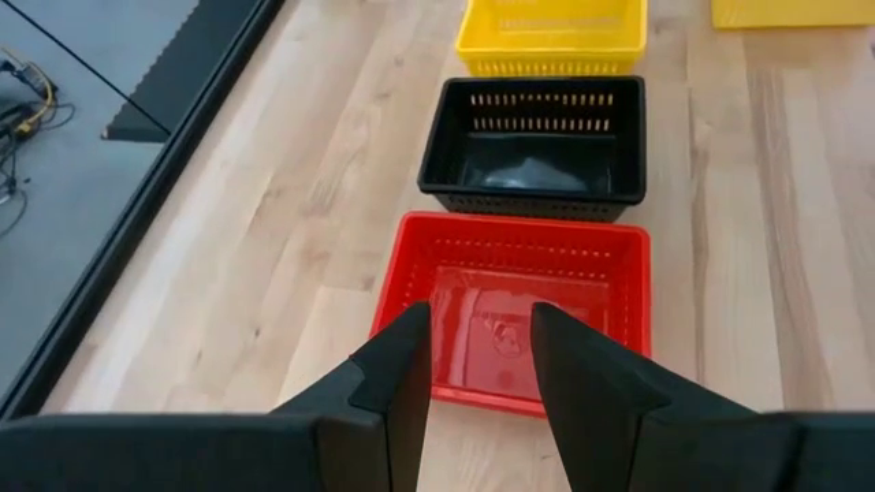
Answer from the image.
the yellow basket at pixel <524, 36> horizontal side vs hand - right
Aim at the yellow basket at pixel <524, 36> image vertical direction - up
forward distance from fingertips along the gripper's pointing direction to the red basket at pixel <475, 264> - 7.9 inches
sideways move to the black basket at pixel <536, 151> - 2.8 inches to the right
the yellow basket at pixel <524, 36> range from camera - 17.5 inches
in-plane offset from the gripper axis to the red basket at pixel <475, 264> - 0.5 inches to the right, then 2.5 inches down
